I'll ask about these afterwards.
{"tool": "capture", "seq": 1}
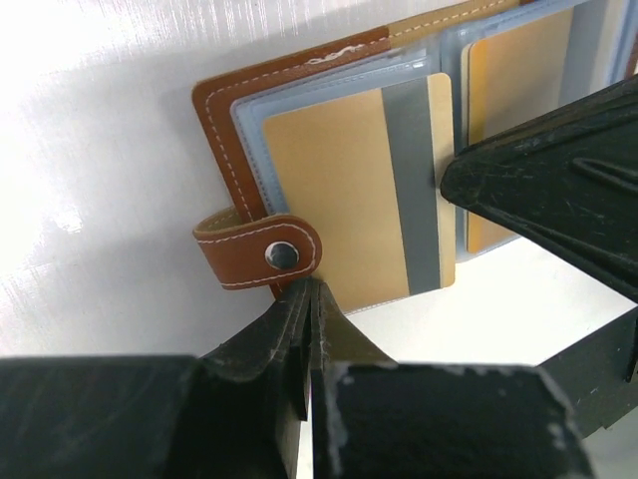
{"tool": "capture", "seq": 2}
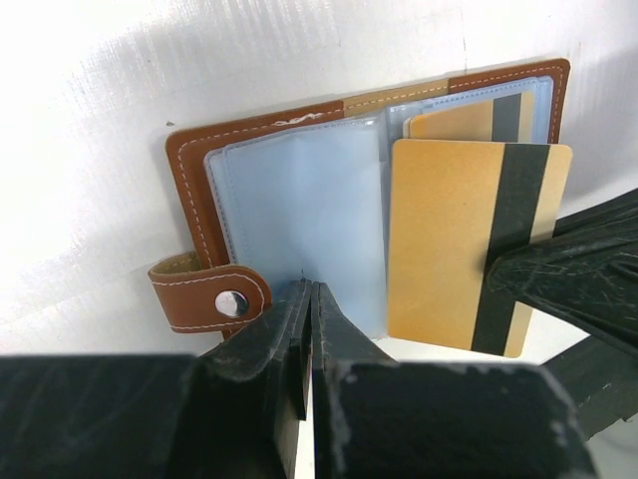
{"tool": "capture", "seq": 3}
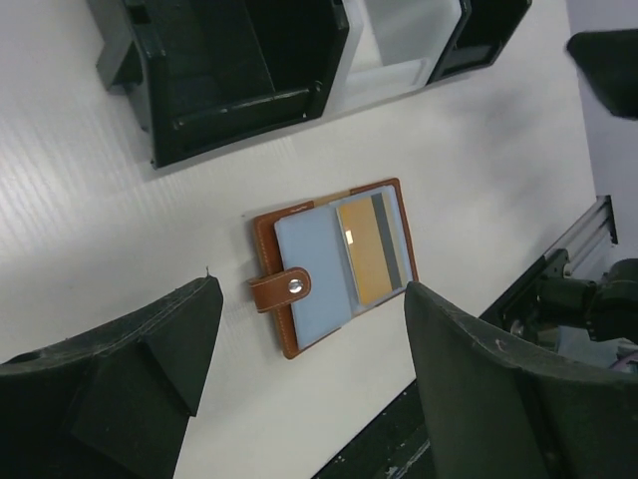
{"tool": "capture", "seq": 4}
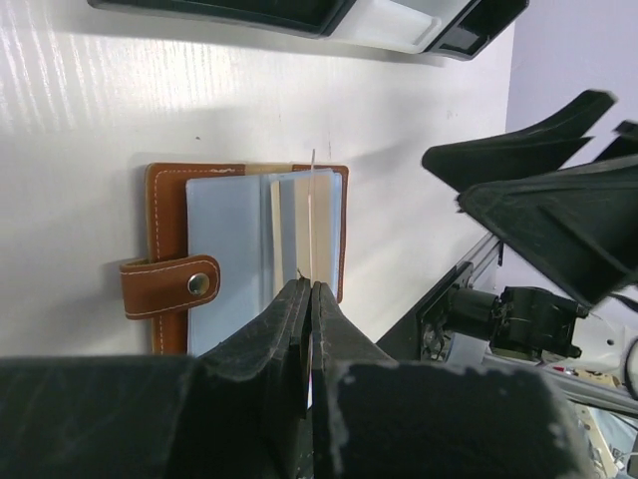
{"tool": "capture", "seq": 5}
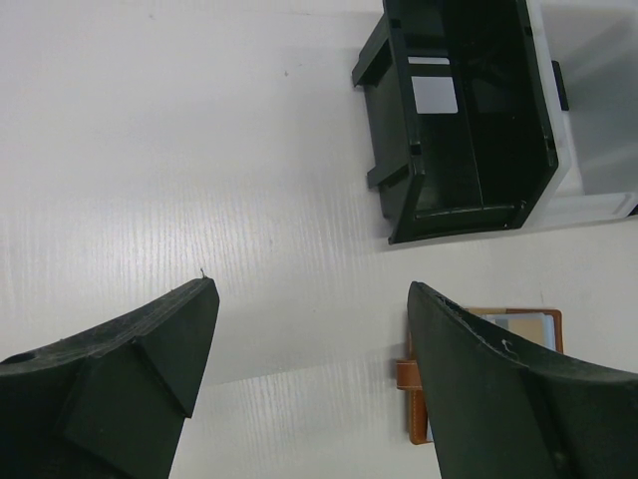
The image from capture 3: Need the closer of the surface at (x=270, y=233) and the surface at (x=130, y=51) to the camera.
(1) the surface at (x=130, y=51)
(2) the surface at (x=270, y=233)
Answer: 1
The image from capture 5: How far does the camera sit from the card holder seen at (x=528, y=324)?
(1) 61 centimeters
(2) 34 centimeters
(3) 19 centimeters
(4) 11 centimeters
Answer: 2
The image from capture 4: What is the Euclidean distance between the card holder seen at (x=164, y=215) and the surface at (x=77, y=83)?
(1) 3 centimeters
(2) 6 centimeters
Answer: 2
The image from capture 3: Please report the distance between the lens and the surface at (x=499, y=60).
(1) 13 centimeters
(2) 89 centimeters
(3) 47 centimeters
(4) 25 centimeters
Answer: 3
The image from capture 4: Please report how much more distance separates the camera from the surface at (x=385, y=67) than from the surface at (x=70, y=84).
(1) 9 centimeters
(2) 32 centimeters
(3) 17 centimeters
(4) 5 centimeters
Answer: 3
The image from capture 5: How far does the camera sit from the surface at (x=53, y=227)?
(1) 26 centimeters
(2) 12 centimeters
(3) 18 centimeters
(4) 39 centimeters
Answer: 1
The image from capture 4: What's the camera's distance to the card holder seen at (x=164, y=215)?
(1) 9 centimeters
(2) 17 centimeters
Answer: 2
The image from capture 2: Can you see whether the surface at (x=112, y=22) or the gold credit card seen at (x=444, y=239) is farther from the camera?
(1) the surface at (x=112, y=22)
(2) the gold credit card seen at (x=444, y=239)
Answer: 2
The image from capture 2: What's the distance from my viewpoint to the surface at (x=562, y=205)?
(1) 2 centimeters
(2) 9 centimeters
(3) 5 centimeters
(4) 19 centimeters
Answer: 4
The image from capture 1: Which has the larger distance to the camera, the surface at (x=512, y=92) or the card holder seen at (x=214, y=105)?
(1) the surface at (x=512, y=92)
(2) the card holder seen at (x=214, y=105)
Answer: 1
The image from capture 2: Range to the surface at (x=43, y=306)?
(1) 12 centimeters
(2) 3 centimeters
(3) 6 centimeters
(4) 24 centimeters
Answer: 1
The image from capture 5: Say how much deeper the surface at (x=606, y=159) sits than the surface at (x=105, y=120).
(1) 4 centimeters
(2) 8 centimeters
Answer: 2
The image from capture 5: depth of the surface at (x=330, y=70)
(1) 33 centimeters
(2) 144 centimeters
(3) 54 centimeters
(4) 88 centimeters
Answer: 1
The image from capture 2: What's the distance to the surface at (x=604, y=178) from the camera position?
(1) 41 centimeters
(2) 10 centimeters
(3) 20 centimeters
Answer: 3
